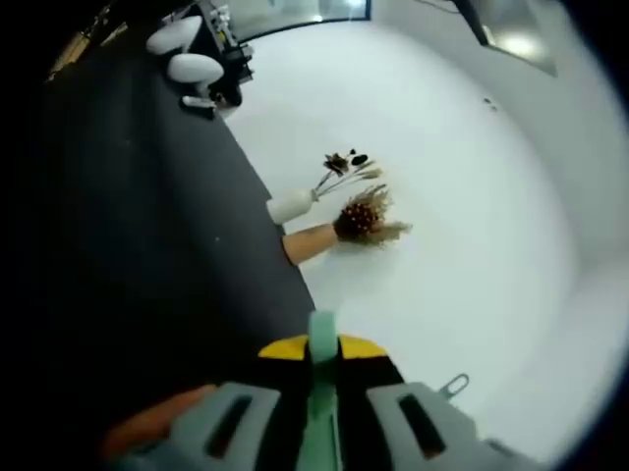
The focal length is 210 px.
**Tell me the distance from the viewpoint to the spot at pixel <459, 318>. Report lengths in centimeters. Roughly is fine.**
About 58 cm

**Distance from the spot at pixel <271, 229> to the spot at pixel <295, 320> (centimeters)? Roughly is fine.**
About 23 cm

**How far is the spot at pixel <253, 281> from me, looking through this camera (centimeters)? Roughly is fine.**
About 23 cm

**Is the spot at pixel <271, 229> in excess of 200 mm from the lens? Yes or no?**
Yes

